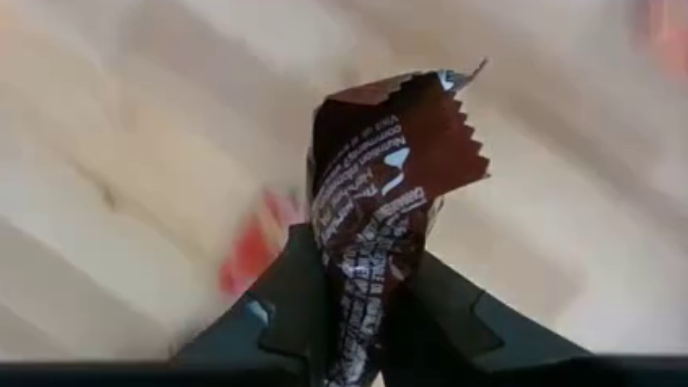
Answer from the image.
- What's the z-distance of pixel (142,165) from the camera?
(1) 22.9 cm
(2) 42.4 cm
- 1
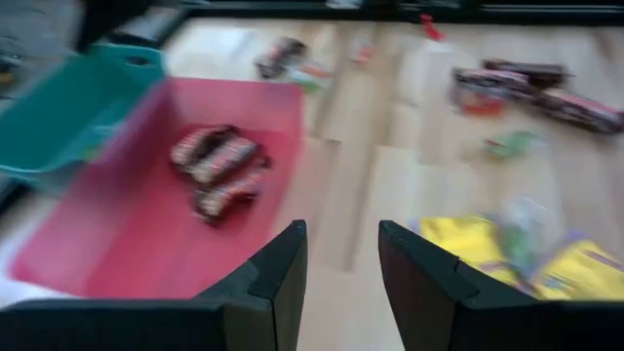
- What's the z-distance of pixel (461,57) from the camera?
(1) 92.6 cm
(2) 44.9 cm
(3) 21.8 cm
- 2
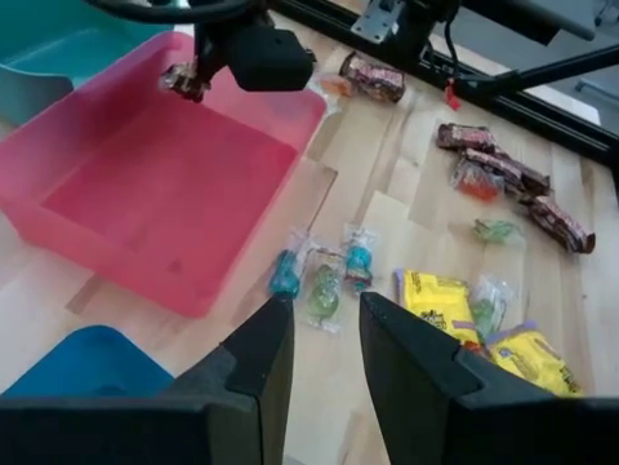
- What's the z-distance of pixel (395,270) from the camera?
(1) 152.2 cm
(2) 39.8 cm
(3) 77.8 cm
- 2
